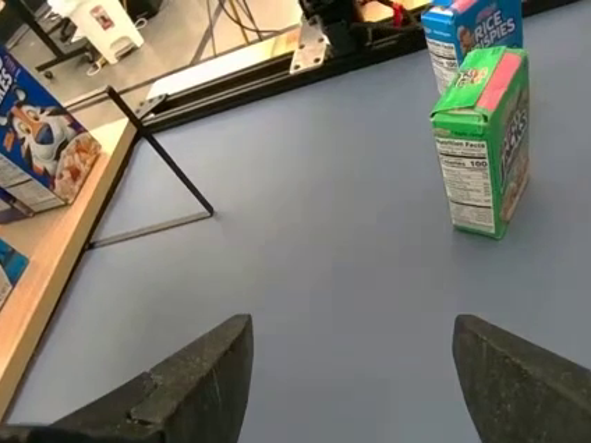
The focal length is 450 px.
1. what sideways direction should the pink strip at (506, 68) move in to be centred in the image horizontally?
Left
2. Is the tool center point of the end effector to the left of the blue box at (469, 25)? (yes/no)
Yes
